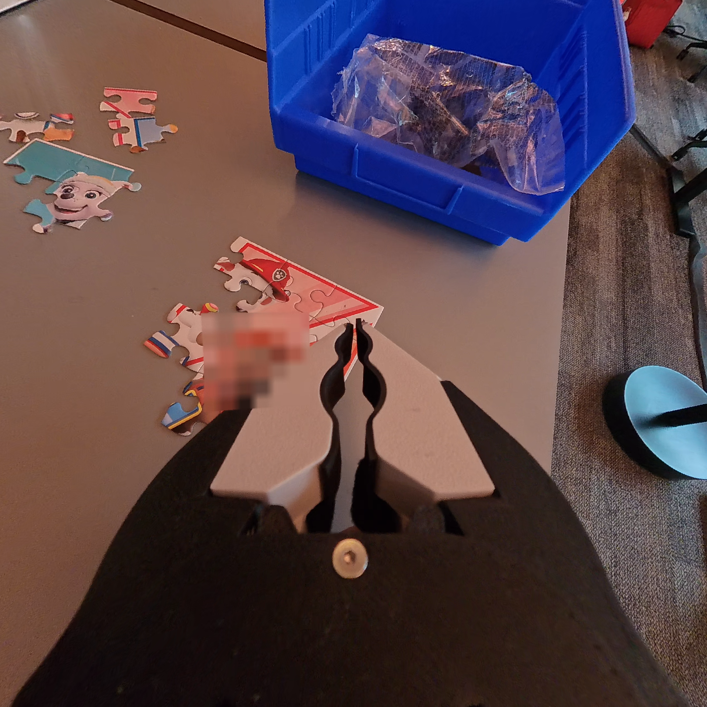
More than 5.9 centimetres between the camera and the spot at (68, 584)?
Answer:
yes
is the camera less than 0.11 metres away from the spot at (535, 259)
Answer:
no
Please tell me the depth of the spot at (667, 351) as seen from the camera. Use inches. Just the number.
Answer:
46.0
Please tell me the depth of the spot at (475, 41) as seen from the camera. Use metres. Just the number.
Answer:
0.335
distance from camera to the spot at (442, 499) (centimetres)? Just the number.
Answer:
6.3
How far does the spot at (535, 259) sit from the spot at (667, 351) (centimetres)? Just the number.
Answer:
142.1
